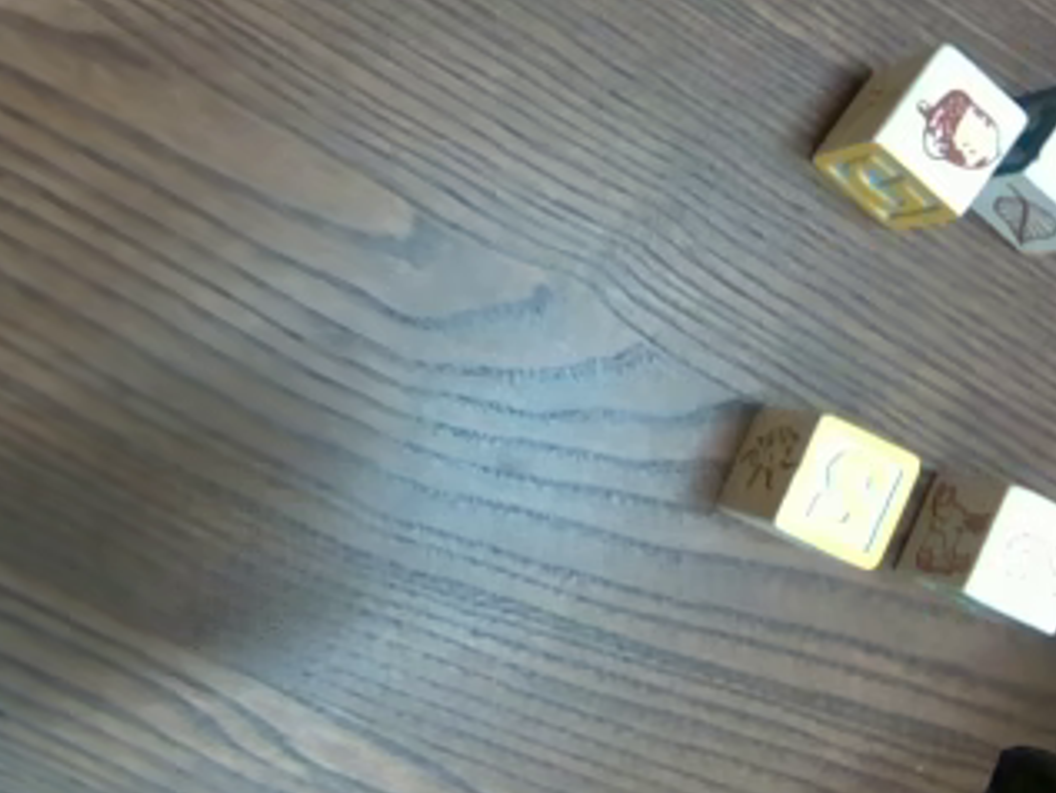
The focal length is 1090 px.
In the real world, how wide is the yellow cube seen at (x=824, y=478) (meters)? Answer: I'd estimate 0.041 m.
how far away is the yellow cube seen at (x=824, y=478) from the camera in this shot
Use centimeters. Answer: Roughly 26.0 cm.
